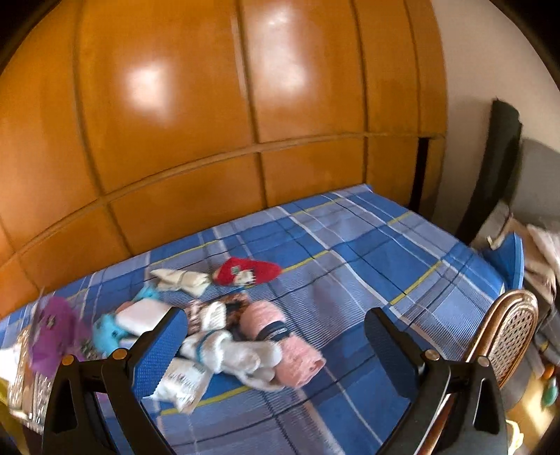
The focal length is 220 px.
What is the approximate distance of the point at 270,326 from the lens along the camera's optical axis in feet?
0.770

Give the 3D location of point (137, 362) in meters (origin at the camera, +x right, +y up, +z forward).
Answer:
(-0.051, -0.044, 0.059)

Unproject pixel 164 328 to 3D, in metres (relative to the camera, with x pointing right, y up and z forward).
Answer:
(-0.050, -0.038, 0.084)

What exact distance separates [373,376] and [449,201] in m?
1.201

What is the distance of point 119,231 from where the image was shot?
420 millimetres

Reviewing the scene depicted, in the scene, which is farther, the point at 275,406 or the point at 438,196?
the point at 438,196

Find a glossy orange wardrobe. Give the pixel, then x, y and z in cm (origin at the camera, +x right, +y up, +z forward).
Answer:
(210, 105), at (-13.9, 29.9, 37.9)

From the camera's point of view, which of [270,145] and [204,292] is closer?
[204,292]

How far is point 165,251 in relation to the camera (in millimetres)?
443

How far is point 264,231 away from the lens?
18.35 inches

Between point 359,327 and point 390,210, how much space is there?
0.355 m

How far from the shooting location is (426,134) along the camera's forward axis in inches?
28.08

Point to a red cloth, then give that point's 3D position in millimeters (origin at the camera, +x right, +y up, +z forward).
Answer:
[244,271], at (-48, -43, 333)

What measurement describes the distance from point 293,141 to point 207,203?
0.887 ft

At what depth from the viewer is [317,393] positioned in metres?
0.192

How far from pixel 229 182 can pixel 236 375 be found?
416mm

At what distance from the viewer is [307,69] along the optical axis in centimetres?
40.7

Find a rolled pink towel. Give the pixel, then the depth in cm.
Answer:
[283,340], 21.8 cm

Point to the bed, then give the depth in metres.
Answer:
[349,252], 0.383 metres

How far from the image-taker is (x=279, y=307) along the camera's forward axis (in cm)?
30.4

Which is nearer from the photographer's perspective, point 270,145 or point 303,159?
point 270,145
